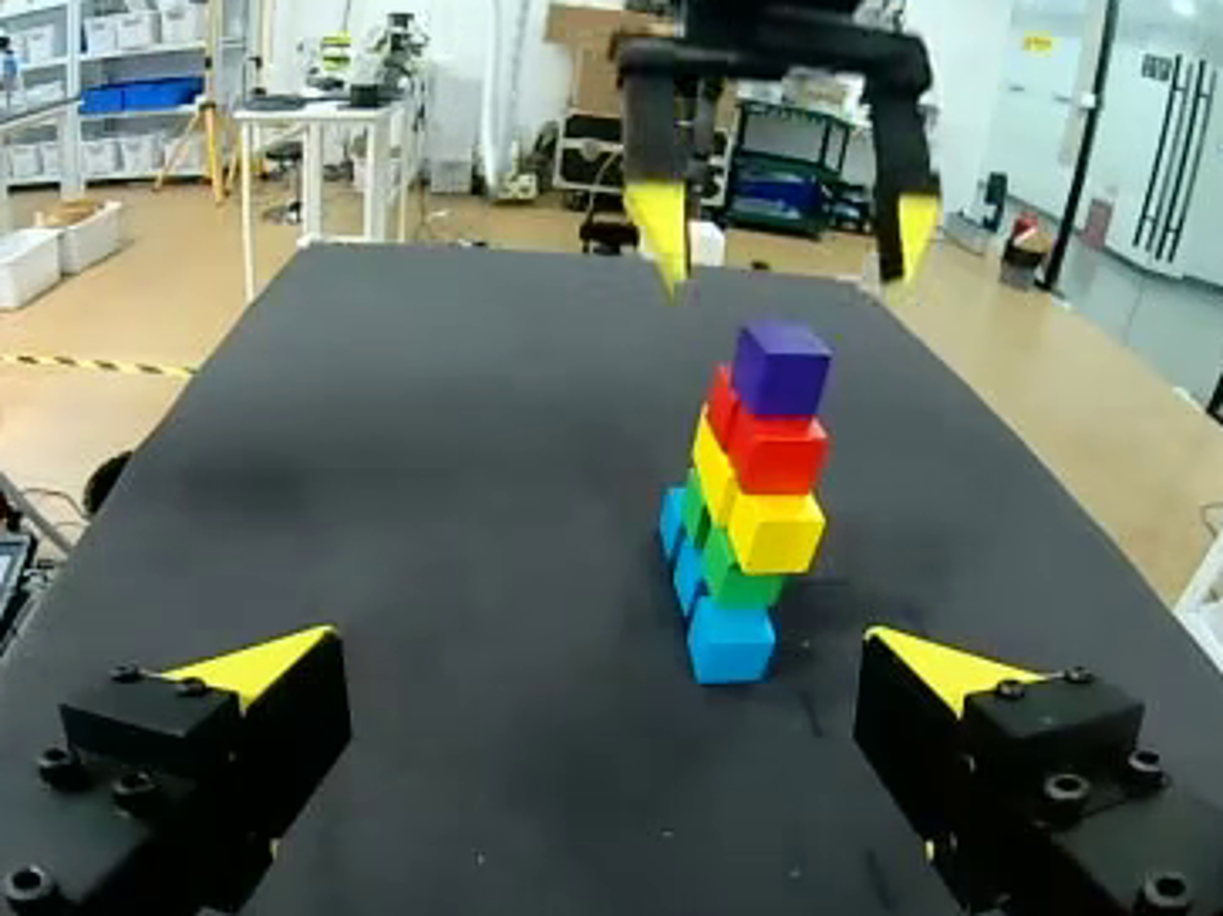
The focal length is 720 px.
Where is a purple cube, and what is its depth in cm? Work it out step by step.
Position in the image: (783, 365)
Edge pixels: (779, 414), (786, 323)
Size in pixels = sqrt((786 - 779)^2 + (414 - 323)^2) = 91 px
Actual size ≈ 3.6 cm
Distance from the camera = focal length * actual size / size in pixels = 720 * 3.6 / 91 = 28.5 cm
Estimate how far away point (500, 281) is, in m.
0.717
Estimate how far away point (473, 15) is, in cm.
370.9
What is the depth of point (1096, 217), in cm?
356.8
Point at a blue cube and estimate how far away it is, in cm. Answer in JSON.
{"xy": [729, 641], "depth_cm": 29.6}
